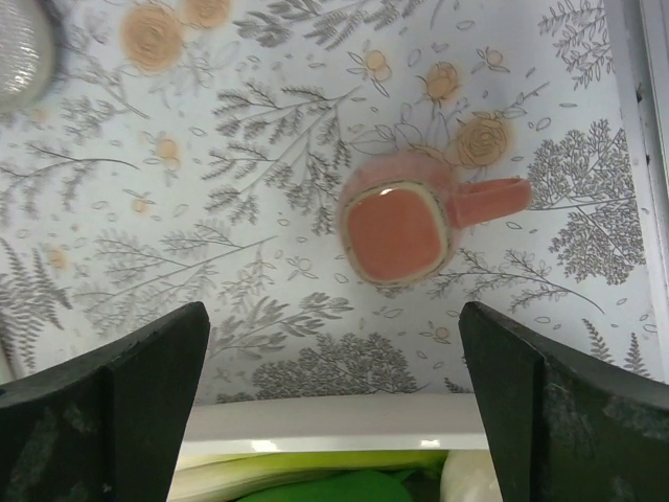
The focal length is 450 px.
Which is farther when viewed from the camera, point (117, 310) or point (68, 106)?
point (117, 310)

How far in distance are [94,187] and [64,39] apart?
0.09 m

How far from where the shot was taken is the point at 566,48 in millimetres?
235

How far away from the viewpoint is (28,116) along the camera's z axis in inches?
11.66

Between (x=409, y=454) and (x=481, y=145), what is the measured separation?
0.17 meters

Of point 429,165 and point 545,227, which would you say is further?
point 545,227

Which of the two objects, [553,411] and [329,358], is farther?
[329,358]

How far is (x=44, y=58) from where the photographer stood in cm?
27.0

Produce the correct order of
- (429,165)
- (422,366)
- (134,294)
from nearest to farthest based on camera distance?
1. (429,165)
2. (422,366)
3. (134,294)

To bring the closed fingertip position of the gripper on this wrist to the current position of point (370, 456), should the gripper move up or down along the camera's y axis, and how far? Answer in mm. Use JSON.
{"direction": "down", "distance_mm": 96}

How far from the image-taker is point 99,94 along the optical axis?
0.28 metres

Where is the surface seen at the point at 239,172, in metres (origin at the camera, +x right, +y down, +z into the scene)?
(-0.058, -0.048, 0.279)

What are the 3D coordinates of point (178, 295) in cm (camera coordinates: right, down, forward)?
(-10.5, 3.0, 30.3)

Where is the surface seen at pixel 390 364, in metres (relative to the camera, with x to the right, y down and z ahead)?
(0.035, 0.072, 0.286)

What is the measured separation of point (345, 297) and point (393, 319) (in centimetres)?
3.3

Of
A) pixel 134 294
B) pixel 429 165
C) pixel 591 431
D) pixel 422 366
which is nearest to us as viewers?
pixel 591 431

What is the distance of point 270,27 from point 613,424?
0.26m

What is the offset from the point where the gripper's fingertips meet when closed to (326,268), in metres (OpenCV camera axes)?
(-0.004, -0.009, 0.132)

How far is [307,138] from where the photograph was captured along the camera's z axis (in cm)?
26.8

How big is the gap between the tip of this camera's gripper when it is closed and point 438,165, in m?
0.13

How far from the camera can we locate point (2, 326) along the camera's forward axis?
13.12 inches

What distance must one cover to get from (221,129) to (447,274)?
0.533ft

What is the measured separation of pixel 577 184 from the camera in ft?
0.81

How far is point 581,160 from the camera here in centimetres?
24.4

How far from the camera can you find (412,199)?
7.00 inches

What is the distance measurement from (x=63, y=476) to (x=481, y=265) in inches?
9.20

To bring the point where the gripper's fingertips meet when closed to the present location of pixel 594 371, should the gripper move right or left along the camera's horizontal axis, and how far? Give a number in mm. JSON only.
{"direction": "right", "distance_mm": 50}
